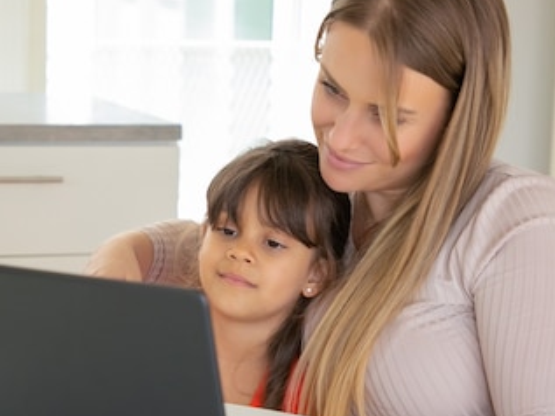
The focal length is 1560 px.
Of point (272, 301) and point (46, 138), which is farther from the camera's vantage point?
point (46, 138)

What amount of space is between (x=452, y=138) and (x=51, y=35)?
7.77ft

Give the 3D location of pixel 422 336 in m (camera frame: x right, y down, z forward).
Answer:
(0.15, 0.13, 1.60)

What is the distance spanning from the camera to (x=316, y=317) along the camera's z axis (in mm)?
1712

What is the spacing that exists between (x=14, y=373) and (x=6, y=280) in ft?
0.26

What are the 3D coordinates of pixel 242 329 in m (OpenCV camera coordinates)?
(-0.04, 0.14, 1.78)

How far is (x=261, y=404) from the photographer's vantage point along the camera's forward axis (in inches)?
69.5

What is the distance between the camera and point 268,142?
189 centimetres

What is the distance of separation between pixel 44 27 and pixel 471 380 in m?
2.35

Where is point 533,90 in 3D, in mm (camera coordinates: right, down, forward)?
(665, -307, 4081)

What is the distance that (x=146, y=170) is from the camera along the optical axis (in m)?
2.70

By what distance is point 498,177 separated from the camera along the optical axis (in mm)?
1655

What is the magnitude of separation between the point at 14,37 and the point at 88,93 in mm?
303

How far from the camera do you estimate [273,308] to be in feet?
5.74

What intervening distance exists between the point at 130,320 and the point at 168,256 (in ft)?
2.89

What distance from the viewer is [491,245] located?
62.3 inches

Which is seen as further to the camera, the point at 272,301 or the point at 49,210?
the point at 49,210

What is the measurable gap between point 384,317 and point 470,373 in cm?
10

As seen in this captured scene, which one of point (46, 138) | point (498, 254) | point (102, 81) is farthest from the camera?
point (102, 81)

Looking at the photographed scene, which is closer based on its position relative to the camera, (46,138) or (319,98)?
(319,98)

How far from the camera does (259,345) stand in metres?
1.79

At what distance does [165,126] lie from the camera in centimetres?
269

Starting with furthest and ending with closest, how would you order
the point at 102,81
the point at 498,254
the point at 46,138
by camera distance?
the point at 102,81 → the point at 46,138 → the point at 498,254
